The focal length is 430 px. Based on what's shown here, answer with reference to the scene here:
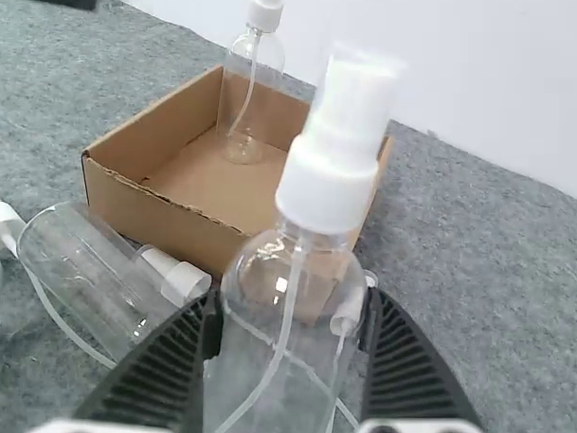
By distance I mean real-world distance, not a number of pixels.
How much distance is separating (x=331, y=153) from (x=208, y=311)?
0.058 m

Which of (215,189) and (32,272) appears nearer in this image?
(32,272)

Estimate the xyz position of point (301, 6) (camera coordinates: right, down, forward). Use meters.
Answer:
(0.013, -0.211, 0.429)

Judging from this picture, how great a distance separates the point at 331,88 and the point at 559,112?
394 millimetres

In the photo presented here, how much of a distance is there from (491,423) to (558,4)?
327 millimetres

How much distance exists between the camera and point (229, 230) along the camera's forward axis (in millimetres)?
228

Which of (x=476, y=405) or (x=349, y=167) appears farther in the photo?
(x=476, y=405)

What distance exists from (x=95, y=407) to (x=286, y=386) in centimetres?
5.8

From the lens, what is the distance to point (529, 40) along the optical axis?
36.7 cm

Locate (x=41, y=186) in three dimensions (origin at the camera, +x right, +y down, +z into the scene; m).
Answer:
(-0.161, -0.020, 0.283)

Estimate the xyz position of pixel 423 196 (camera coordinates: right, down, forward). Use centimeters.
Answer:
(11.8, -1.7, 37.0)

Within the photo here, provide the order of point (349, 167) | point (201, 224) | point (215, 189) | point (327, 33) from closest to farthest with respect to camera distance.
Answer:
1. point (349, 167)
2. point (201, 224)
3. point (215, 189)
4. point (327, 33)

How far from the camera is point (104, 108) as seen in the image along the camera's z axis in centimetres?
35.7

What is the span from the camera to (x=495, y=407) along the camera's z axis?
24.1cm

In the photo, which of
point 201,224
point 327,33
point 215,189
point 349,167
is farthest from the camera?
point 327,33

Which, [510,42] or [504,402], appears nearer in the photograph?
[504,402]

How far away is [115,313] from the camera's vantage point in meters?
0.229

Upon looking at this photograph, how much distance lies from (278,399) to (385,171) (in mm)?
288

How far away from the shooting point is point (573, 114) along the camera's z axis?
1.264 ft

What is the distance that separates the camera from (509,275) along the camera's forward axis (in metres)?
0.322

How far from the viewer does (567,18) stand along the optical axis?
1.139 ft

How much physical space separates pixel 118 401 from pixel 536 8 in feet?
1.362

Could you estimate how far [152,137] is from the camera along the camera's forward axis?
295 millimetres
